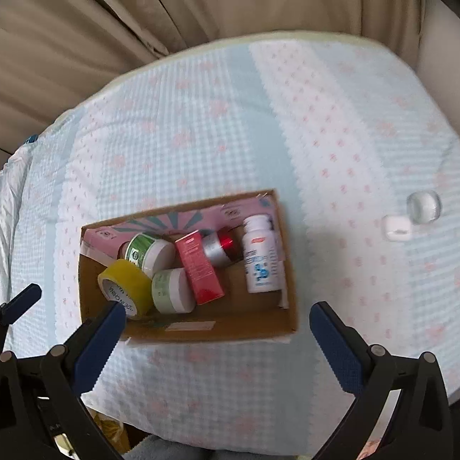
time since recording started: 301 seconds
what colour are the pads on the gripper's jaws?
they're dark blue.

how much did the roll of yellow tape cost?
i can't tell what the tape cost from a photo.

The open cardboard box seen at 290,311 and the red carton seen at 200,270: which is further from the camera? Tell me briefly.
I'd go with the red carton.

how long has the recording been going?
it's been going for 301 seconds.

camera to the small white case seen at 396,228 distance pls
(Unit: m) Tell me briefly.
Estimated at 0.256 m.

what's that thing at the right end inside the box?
it's a white bottle with a blue and white label.

